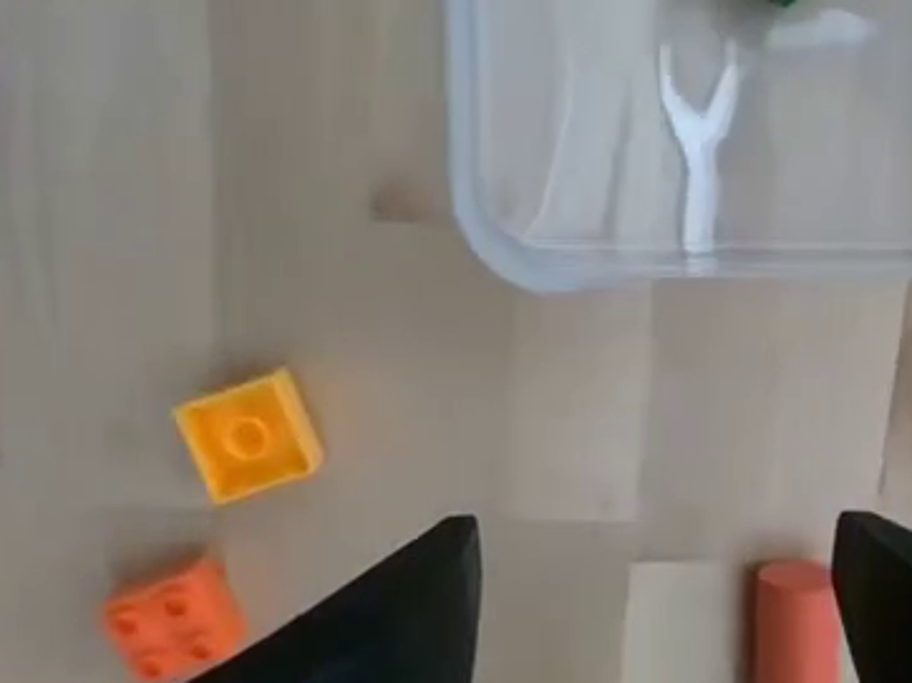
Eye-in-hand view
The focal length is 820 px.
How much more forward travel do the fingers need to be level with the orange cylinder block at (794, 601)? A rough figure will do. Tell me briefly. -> 0.15m along the approach axis.
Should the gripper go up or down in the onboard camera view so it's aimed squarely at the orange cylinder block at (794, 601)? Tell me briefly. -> Looks like down.
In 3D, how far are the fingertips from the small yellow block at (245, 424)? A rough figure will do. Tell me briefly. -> About 0.18m straight-line.
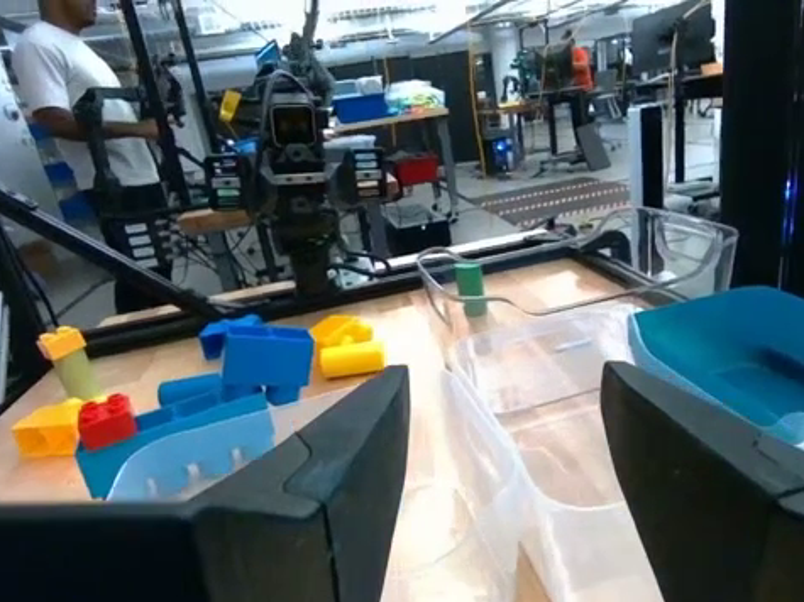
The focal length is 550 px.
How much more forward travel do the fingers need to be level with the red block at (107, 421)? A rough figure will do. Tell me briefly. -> 0.22m along the approach axis.
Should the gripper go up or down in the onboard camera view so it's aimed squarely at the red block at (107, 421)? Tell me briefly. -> Looks like down.
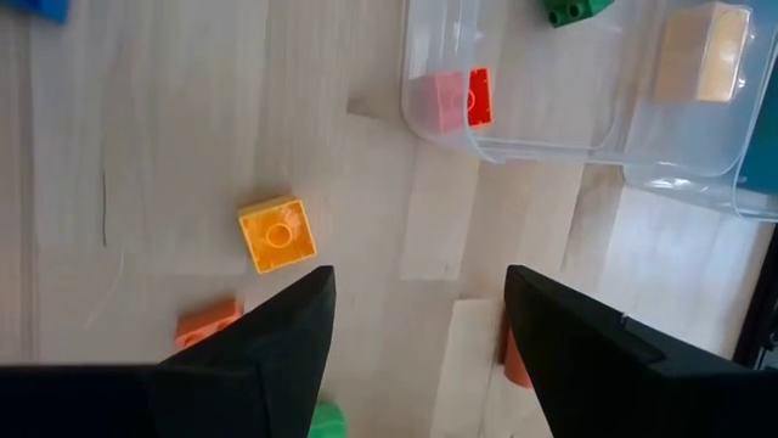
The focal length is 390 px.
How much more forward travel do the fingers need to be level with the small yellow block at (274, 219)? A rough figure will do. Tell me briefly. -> 0.09m along the approach axis.
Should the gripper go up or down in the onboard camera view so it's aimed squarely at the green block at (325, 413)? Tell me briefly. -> Looks like down.
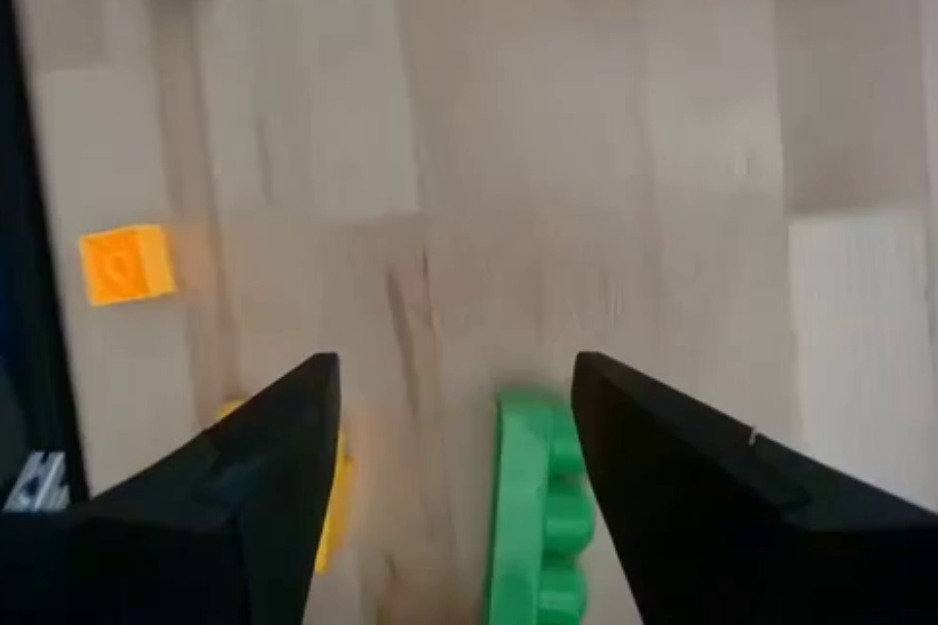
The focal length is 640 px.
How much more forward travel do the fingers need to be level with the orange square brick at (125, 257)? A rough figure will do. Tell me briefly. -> 0.17m along the approach axis.
